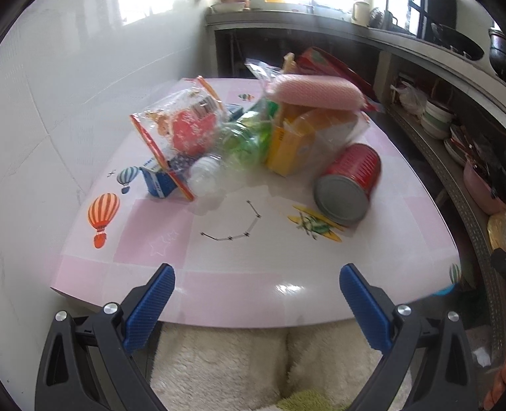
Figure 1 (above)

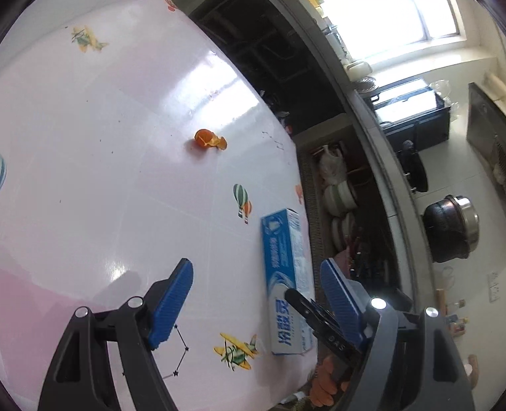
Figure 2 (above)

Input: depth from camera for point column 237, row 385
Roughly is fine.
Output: 17cm.
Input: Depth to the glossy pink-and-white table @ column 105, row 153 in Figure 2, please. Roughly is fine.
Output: 14cm.
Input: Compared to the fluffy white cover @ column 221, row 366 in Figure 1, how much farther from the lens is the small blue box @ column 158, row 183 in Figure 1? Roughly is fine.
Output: 9cm.
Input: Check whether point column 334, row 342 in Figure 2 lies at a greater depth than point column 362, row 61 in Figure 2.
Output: No.
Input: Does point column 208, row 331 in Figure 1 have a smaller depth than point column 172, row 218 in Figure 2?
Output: Yes.
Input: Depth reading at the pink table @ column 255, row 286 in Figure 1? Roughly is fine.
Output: 18cm.
